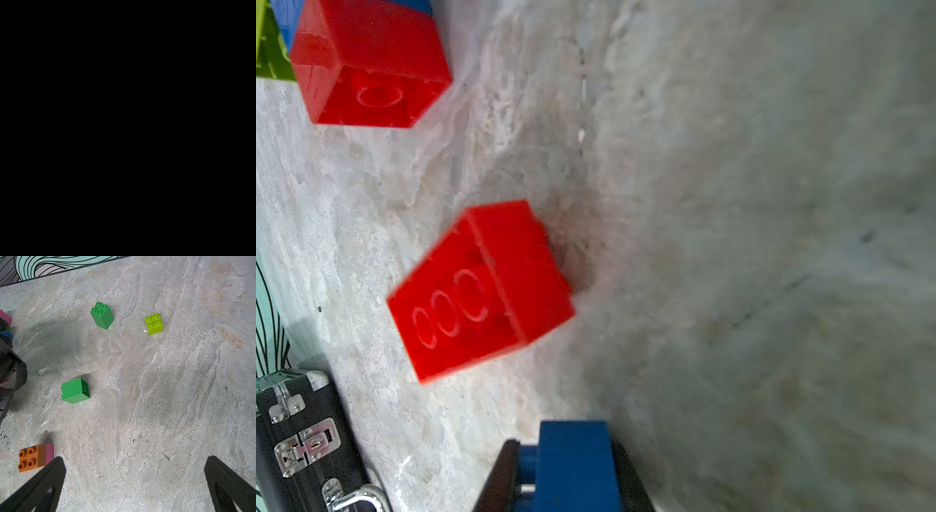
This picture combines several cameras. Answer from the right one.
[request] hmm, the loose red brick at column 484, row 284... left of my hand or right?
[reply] left
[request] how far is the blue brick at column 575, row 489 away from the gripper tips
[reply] approx. 2.4 centimeters
